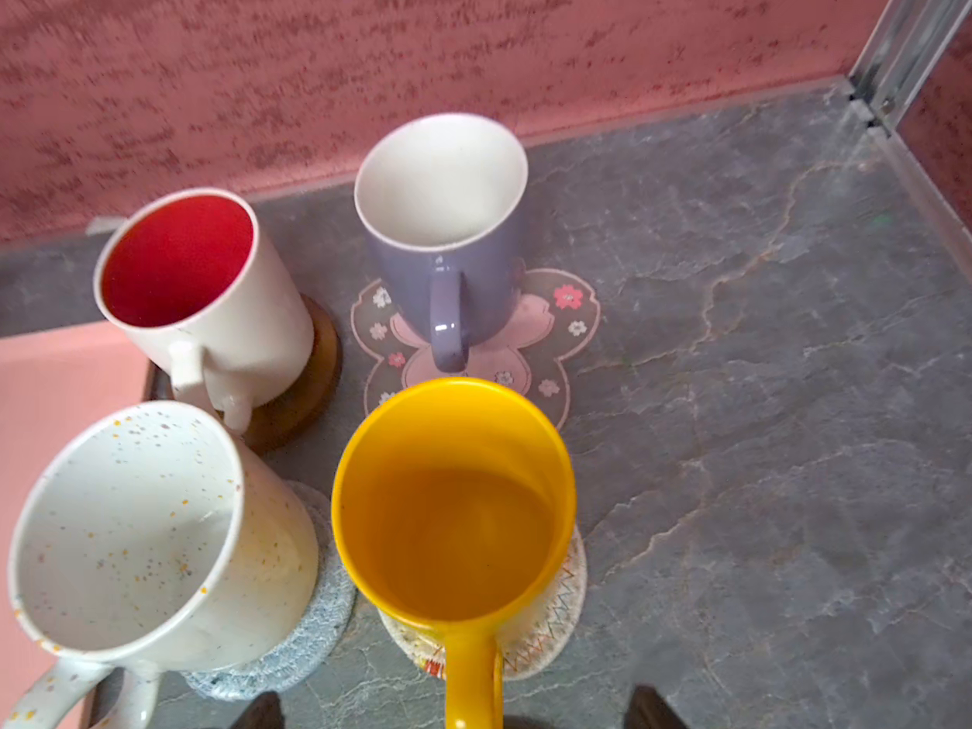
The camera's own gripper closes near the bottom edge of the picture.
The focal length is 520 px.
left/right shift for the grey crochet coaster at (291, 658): left by 7.2 centimetres
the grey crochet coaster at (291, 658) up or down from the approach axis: down
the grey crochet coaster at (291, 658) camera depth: 25.2 centimetres
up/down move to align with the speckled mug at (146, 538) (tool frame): down by 7.1 centimetres
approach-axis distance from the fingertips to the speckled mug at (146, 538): 14.1 centimetres
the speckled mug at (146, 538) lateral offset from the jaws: left by 14.1 centimetres
